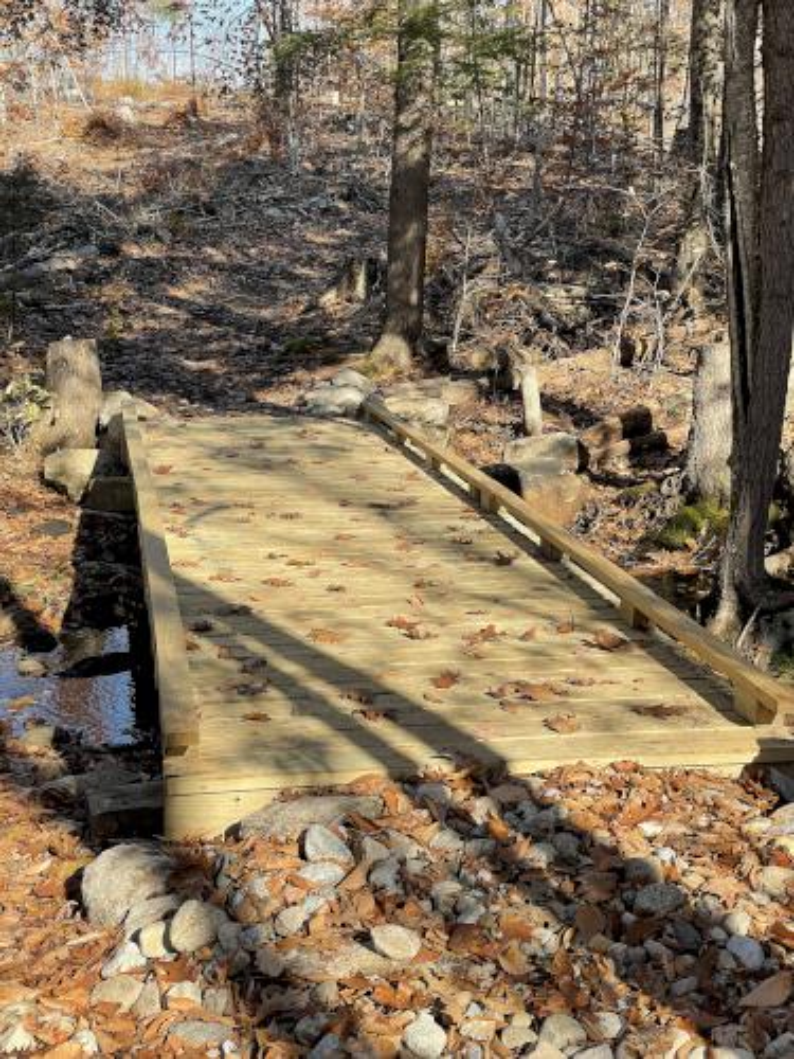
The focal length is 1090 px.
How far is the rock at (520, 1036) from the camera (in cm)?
316.0
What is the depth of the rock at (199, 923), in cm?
366.8
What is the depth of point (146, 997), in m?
3.436
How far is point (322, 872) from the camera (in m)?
3.880
